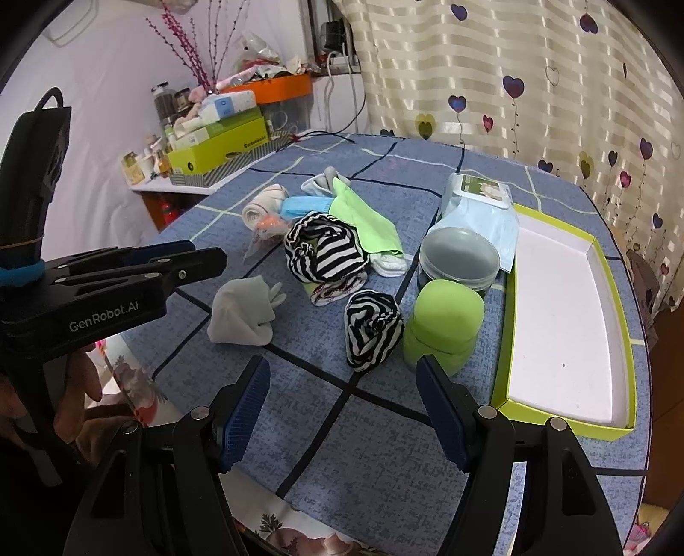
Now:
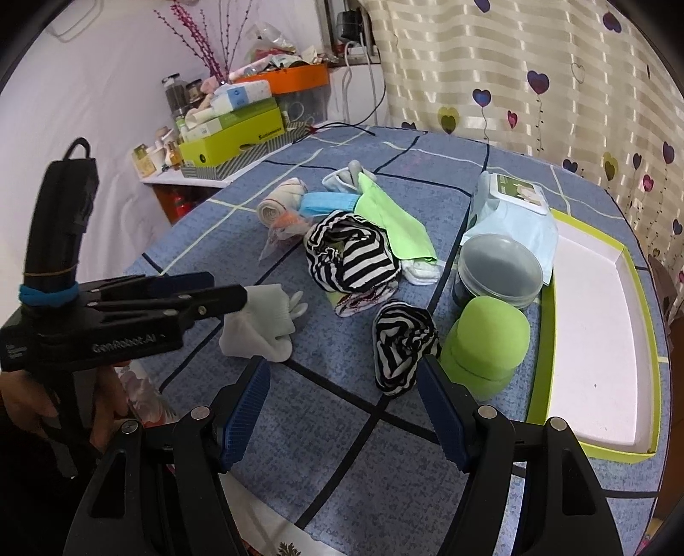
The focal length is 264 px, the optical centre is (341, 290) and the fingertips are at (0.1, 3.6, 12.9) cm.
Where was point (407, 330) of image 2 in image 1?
[374, 314]
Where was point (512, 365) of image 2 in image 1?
[467, 339]
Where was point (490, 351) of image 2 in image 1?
[445, 327]
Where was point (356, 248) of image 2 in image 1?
[328, 243]
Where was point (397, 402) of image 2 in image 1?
[367, 379]
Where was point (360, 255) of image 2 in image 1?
[331, 249]
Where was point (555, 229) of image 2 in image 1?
[517, 221]
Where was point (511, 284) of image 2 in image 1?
[468, 270]
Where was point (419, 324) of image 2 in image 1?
[384, 308]
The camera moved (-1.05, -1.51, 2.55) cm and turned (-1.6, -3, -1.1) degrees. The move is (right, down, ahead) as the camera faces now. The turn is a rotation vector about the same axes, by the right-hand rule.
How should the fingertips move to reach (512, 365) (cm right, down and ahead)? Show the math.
In image 1: (467, 339)
Lens distortion: too large to triangulate
Depth by eye ≈ 11.9 cm
Right of the camera ≈ 9.5 cm
Down from the camera ≈ 4.2 cm
Offset = (right, down, depth) − fingertips = (9.5, 4.2, 11.9) − (0.1, 3.6, 12.9) = (9.4, 0.6, -1.0) cm
Would the fingertips close on that exact spot? no
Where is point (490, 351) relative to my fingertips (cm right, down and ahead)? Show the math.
In image 1: (445, 327)
Lens distortion: too large to triangulate
Depth by eye ≈ 12.8 cm
Right of the camera ≈ 8.3 cm
Down from the camera ≈ 3.4 cm
Offset = (right, down, depth) − fingertips = (8.3, 3.4, 12.8) − (0.1, 3.6, 12.9) = (8.2, -0.2, -0.1) cm
Would the fingertips close on that exact spot? no
